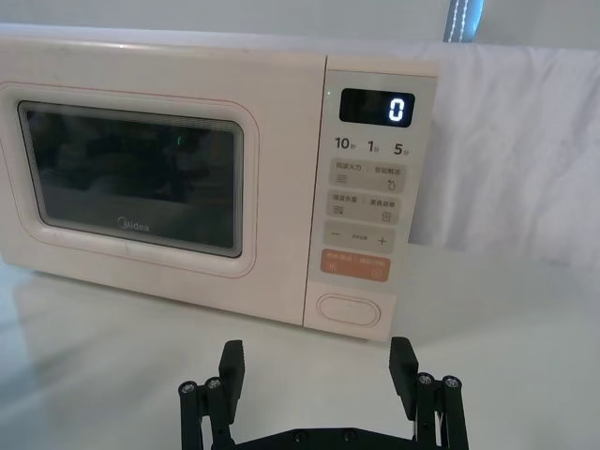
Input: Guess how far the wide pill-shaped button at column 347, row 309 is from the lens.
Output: ~33.9 cm
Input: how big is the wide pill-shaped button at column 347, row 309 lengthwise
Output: ~5.9 cm
